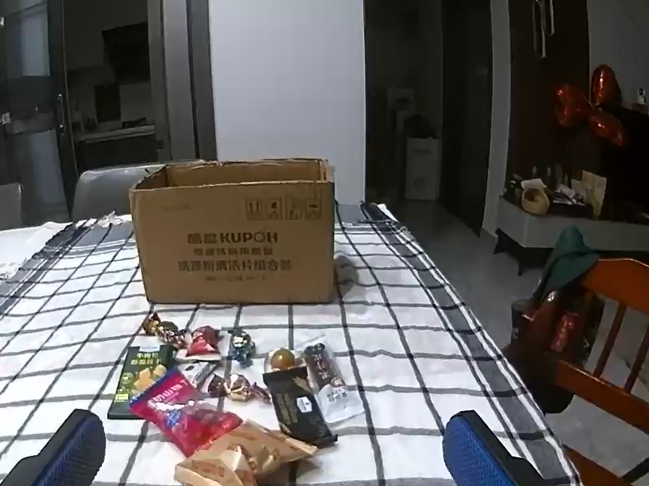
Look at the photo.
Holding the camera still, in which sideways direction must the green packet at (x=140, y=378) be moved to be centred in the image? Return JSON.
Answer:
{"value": "right"}
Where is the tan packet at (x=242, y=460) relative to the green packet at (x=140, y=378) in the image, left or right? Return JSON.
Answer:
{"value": "right"}
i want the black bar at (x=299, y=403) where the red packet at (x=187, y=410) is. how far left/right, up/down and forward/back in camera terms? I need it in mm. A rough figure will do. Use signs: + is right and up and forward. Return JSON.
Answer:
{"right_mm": -87, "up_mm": -1, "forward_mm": -24}
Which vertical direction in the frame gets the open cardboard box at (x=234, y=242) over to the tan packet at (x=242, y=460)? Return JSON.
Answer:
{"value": "down"}
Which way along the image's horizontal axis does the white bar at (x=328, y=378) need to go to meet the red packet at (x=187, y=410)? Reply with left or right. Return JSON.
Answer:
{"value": "left"}
